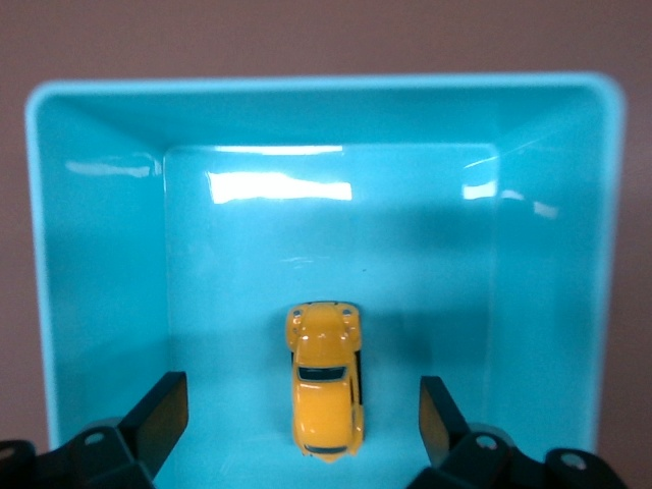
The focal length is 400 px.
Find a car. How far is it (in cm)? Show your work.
Position in the image: (326, 391)
Endpoints: (323, 301), (327, 461)
Size in pixels = sqrt((327 - 323)^2 + (461 - 301)^2) = 160 px
Real size ≈ 10.1 cm
Depth = focal length * real size / size in pixels = 400 * 10.1 / 160 = 25.2 cm
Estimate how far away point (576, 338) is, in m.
0.176
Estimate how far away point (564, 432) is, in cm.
18.4
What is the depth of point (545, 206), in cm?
20.0
